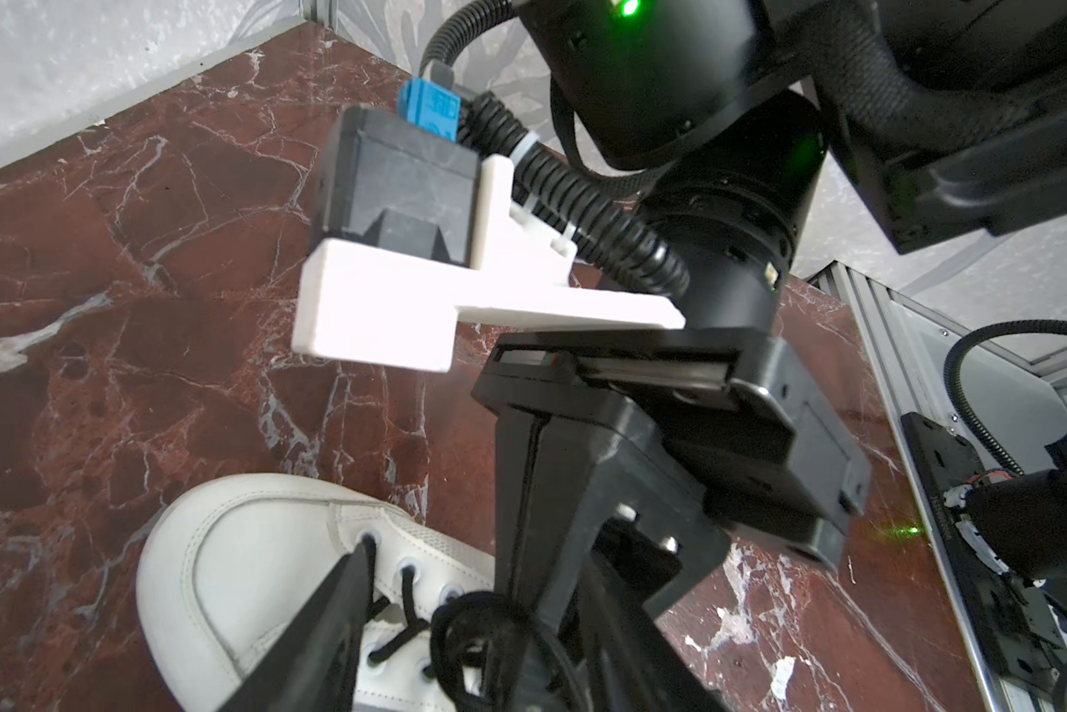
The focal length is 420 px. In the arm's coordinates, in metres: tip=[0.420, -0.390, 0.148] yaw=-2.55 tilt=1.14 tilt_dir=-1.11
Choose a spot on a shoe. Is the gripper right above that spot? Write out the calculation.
Shoe: pixel (249, 540)
Where the gripper would land: (432, 607)
Gap right in the image ~ -0.064 m
Gap up in the image ~ 0.026 m
Image right, in the arm's axes = (cos(yaw), sin(yaw)) = (cos(-2.55), sin(-2.55)) = (-0.830, -0.558)
Image up, in the arm's axes = (-sin(yaw), cos(yaw)) = (0.558, -0.830)
Move = gap right * image right + gap up * image up = -0.064 * (-0.830, -0.558) + 0.026 * (0.558, -0.830) = (0.068, 0.014) m
New position = tip + move = (0.420, -0.390) + (0.068, 0.014) = (0.488, -0.376) m
Length of the move = sqrt(0.068**2 + 0.014**2) = 0.069 m
Lined up (within 0.02 m)? 0.069 >= 0.02, so no
